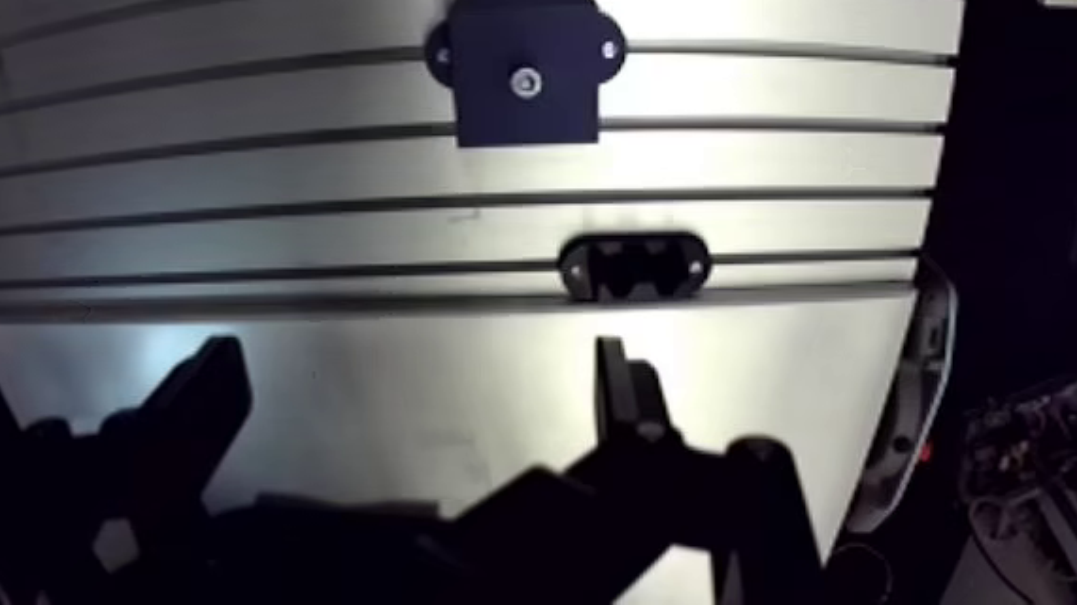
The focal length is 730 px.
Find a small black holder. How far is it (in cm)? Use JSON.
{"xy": [523, 49], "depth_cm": 35.0}
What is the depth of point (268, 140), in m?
0.445
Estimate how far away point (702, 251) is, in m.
0.481
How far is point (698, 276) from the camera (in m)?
0.488
